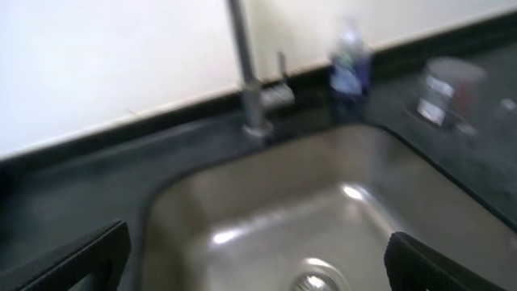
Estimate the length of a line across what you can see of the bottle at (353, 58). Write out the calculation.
Physical span ~ 7.7 cm
Opposite edges: (331, 57), (370, 59)
Span in pixels = sqrt((370 - 331)**2 + (59 - 57)**2) = 39 px
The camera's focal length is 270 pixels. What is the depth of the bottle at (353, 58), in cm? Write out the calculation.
Depth = focal length * physical span / span in pixels = 270 * 7.7 / 39 = 53.3 cm
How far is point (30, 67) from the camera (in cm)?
43.2
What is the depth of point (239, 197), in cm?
47.2
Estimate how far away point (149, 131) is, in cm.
54.1
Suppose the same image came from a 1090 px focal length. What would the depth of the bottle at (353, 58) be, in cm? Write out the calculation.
Depth = focal length * physical span / span in pixels = 1090 * 7.7 / 39 = 215.2 cm
